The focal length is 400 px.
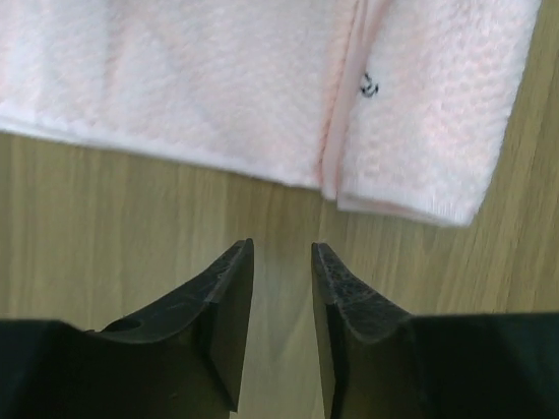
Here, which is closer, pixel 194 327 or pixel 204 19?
pixel 194 327

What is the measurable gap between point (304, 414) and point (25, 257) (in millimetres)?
166

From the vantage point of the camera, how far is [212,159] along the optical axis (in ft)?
0.605

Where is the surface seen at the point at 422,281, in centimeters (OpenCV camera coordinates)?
(7.3, 3.7, 19.9)

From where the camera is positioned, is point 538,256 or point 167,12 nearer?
point 167,12

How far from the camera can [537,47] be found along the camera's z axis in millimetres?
172

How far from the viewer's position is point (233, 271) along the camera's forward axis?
0.363ft

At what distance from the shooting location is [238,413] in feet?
0.717

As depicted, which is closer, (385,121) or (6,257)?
(385,121)

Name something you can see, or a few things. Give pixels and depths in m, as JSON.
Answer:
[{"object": "pink towel", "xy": [203, 57], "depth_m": 0.174}]

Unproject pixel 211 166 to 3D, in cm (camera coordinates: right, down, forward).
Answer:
(-3.1, -2.0, 18.8)

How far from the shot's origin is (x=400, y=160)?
175 mm

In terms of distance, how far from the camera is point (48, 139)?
7.41 inches

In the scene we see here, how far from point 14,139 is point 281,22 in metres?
0.134

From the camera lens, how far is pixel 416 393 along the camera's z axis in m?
0.032

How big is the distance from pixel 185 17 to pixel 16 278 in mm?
152

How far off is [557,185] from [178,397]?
0.656 feet

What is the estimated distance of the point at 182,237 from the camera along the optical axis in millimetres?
197
